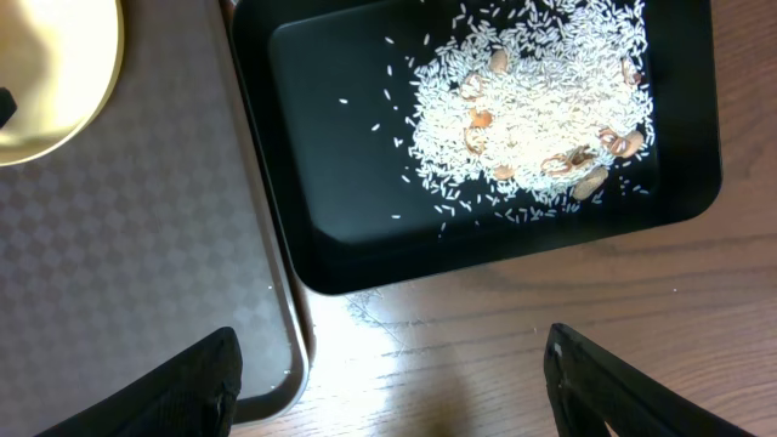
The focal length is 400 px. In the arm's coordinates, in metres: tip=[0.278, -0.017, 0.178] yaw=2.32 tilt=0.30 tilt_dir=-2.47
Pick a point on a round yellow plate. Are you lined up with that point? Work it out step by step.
Round yellow plate: at (61, 34)
Where the gripper would land: (380, 230)
Offset right in the picture: about -0.208 m
Offset up in the picture: about 0.130 m
Picture right, in the arm's axes = (cos(yaw), sin(yaw)) = (cos(2.32), sin(2.32)) = (-0.681, 0.732)
Picture up, in the arm's axes = (-sin(yaw), cos(yaw)) = (-0.732, -0.681)
Move = offset right * picture right + offset up * picture up = -0.208 * (-0.681, 0.732) + 0.130 * (-0.732, -0.681) = (0.046, -0.241) m
Target = tip + move = (0.278, -0.017) + (0.046, -0.241) = (0.324, -0.258) m
Distance to move = sqrt(0.046^2 + (-0.241)^2) = 0.245 m
Lined up (within 0.02 m)? 0.245 >= 0.02, so no
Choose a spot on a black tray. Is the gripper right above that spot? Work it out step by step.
Black tray: at (313, 55)
Where the gripper would land: (380, 230)
Offset right in the picture: about -0.045 m
Offset up in the picture: about 0.119 m
Picture right, in the arm's axes = (cos(yaw), sin(yaw)) = (cos(2.32), sin(2.32)) = (-0.681, 0.732)
Picture up, in the arm's axes = (-sin(yaw), cos(yaw)) = (-0.732, -0.681)
Move = offset right * picture right + offset up * picture up = -0.045 * (-0.681, 0.732) + 0.119 * (-0.732, -0.681) = (-0.056, -0.114) m
Target = tip + move = (0.278, -0.017) + (-0.056, -0.114) = (0.222, -0.131) m
Distance to move = sqrt((-0.056)^2 + (-0.114)^2) = 0.127 m
Lined up (within 0.02 m)? 0.127 >= 0.02, so no
